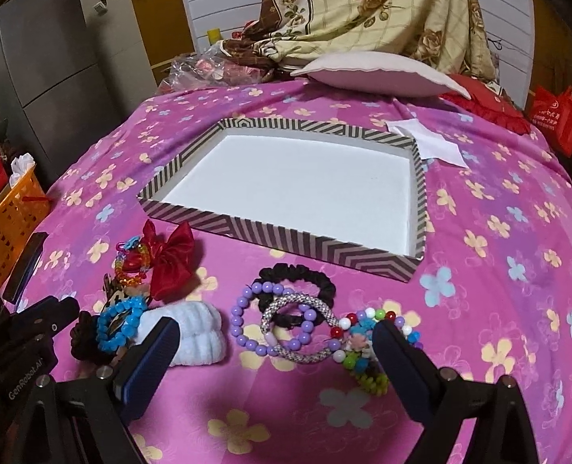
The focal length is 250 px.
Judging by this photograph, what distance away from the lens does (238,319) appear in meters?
0.19

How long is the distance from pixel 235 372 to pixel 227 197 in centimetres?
20.9

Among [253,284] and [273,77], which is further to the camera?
[273,77]

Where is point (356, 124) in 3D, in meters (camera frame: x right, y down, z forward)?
(0.135, -0.206, 0.427)

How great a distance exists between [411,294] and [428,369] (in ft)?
0.48

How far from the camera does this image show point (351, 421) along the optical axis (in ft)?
0.44

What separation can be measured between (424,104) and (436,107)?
0.107 ft

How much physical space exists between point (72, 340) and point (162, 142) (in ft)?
1.28

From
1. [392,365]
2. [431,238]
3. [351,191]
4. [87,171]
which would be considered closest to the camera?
[392,365]

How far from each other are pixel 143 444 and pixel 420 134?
21.06 inches

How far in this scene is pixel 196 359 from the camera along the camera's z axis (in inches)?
5.93

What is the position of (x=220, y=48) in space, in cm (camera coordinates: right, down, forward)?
(-25.3, -76.2, 78.0)

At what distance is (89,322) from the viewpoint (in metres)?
0.17

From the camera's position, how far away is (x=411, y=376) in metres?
0.07

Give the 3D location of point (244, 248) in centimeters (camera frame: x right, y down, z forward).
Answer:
(-4.2, 1.7, 24.9)

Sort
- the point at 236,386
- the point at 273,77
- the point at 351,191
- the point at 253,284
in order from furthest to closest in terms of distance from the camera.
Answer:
the point at 273,77 > the point at 351,191 > the point at 253,284 > the point at 236,386

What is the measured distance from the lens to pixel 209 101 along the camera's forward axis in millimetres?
615

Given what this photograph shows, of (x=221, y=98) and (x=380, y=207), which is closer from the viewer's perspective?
(x=380, y=207)

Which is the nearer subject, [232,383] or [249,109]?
[232,383]

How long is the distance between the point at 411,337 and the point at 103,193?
49.4 cm

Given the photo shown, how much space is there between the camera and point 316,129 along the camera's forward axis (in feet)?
1.20

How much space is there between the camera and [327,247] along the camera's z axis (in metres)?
0.21

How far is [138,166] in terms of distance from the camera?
390 millimetres
